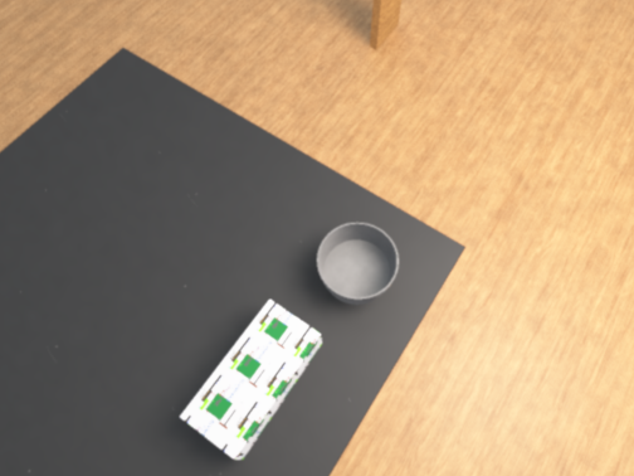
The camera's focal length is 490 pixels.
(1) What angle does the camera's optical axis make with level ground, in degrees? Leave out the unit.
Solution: 67
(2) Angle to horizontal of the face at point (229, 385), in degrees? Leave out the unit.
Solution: 0
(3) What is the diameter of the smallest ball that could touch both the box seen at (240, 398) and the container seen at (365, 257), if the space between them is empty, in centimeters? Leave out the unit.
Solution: 7.1
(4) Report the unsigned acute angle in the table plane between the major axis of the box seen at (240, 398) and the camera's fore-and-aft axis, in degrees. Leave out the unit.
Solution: 40
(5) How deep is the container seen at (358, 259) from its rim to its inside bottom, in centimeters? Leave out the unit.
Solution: 5.6
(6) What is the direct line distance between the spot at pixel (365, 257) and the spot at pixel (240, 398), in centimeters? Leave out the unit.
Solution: 31.9
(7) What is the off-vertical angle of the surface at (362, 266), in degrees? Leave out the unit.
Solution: 90
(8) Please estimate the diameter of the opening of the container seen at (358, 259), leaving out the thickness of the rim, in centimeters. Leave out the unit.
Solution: 13.3
